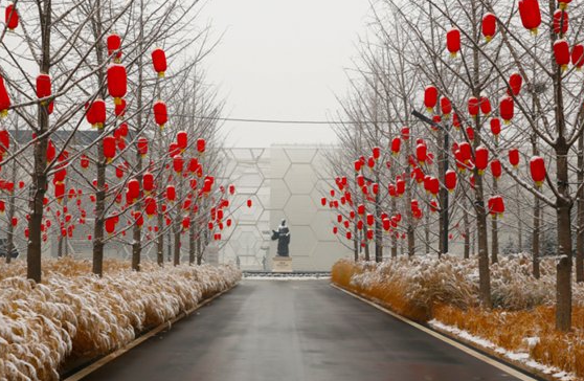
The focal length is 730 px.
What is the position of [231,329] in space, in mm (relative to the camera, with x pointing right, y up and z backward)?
(-1134, -2610, -13664)

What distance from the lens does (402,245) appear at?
26.9m

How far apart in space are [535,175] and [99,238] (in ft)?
30.0

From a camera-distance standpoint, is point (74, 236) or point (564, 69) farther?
point (74, 236)

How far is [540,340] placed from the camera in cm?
910

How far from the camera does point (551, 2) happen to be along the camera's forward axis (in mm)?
10875

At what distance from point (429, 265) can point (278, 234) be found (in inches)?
1365

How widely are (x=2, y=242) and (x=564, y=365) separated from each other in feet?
130

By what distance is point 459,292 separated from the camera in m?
14.6

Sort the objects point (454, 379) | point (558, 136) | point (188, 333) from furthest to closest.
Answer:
point (188, 333), point (558, 136), point (454, 379)

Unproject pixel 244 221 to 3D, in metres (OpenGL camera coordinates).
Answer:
(-3.86, -2.50, -58.81)

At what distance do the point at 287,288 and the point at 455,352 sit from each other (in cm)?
2038

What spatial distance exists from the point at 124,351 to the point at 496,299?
800 cm

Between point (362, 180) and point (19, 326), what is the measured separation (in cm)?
1697

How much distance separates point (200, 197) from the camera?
24.7 m

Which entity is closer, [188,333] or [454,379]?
[454,379]

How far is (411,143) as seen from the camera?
22.2 metres

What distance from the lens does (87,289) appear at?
34.3 feet

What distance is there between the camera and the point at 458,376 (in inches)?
333

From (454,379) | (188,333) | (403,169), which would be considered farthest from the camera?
(403,169)

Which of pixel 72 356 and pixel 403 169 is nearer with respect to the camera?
pixel 72 356

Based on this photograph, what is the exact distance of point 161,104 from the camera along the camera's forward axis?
1057 cm

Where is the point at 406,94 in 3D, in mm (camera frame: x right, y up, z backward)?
(3107, 2599, -19774)
